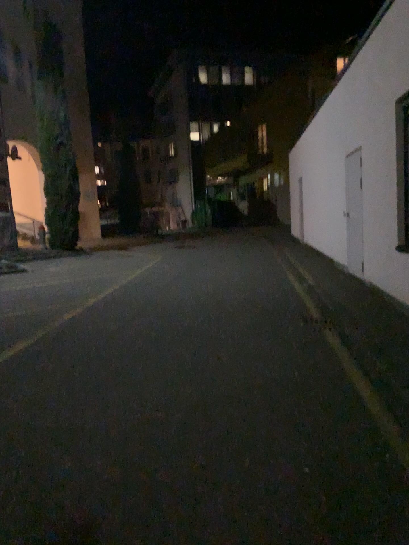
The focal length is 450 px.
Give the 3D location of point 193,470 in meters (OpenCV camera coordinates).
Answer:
(-0.05, 1.10, 2.42)

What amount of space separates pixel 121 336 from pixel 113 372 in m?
1.14

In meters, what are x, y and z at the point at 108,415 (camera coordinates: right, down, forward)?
(-0.65, 1.02, 3.09)

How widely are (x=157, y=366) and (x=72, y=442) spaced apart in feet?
4.35

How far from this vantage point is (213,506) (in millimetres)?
2145

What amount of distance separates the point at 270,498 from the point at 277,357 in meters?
2.00

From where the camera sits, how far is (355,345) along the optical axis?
4.38 m

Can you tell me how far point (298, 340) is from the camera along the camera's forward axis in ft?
15.1

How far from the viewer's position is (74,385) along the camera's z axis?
142 inches

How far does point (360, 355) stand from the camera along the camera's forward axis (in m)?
4.10

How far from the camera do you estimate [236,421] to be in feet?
9.67

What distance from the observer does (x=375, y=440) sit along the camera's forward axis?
8.78 ft

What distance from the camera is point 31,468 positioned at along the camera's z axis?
8.22ft

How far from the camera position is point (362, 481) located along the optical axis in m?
2.30

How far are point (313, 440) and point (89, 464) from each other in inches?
51.4

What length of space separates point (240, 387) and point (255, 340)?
1.21 metres

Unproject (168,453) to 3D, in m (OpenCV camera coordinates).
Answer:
(-0.20, 1.08, 2.60)
